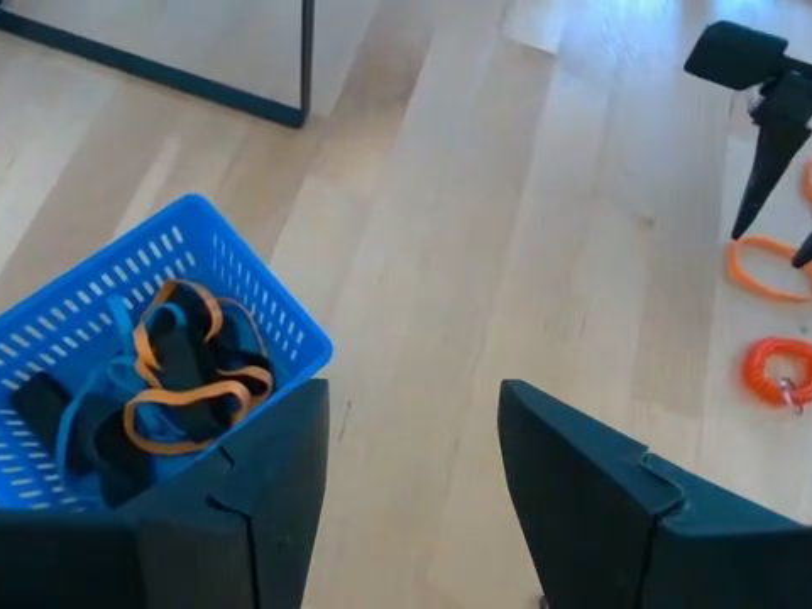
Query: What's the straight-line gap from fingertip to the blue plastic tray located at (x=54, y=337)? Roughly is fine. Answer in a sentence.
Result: The blue plastic tray located at (x=54, y=337) sits 9 in from the gripper's fingertips.
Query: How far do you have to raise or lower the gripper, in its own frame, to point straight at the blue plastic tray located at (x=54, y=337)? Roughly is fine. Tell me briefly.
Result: Move 2 in down.
